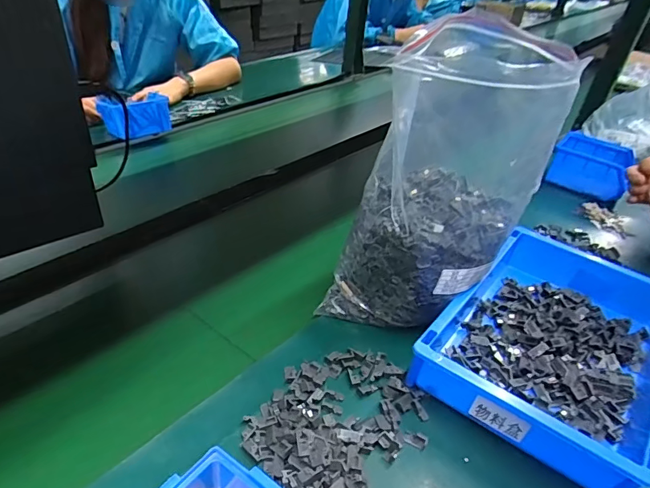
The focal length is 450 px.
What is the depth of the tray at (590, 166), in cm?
84.0
